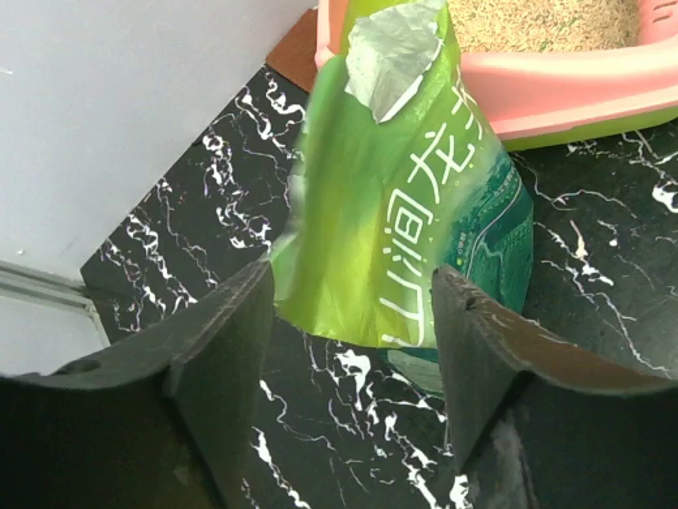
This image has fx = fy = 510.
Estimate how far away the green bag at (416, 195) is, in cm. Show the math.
Real size ≈ 18.5 cm
Opposite edges: (382, 347), (454, 35)
Apparent size = √((454 - 382)² + (347 - 35)²) = 320 px
Distance from the camera = focal length · real size / apparent size = 510 · 18.5 / 320 = 29.5 cm
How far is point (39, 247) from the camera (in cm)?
67.6
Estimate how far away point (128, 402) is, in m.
0.06
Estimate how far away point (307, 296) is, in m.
0.24
